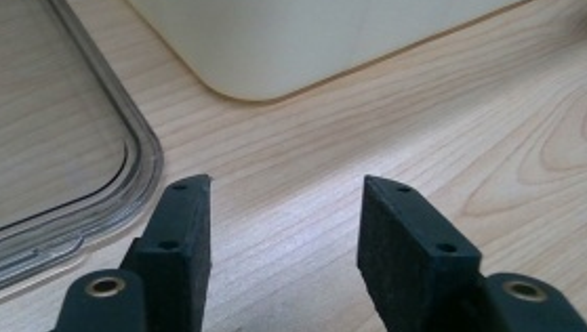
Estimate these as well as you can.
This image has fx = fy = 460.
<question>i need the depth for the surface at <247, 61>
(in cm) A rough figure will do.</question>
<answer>About 16 centimetres.</answer>
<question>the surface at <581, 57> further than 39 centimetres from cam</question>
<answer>no</answer>
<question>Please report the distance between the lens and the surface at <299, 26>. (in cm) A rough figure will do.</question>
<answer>The camera is 16 centimetres from the surface at <299, 26>.</answer>
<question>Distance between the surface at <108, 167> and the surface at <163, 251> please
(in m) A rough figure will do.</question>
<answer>Around 0.09 metres.</answer>
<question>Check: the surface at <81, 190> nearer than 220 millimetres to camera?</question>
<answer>yes</answer>
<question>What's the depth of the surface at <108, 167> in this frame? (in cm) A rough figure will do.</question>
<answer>The surface at <108, 167> sits about 15 centimetres away.</answer>
